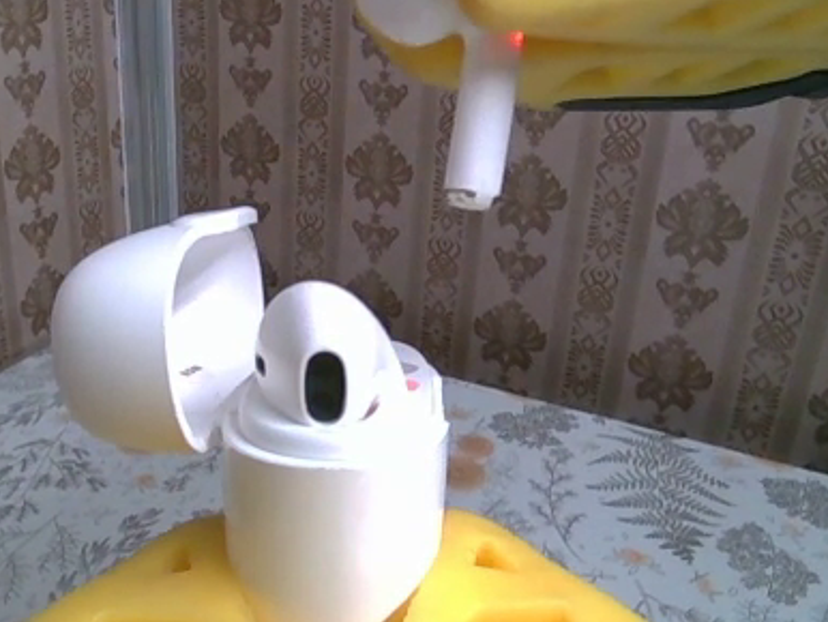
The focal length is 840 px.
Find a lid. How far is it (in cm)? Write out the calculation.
Position in the image: (159, 309)
Edges: (157, 228), (157, 451)
Apparent size = 451 - 228 = 223 px
Real size ≈ 2.0 cm
Distance = focal length × real size / apparent size = 840 × 2.0 / 223 = 7.5 cm
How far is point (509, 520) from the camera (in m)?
0.563
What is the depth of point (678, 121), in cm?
65.0
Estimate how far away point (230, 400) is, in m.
0.080
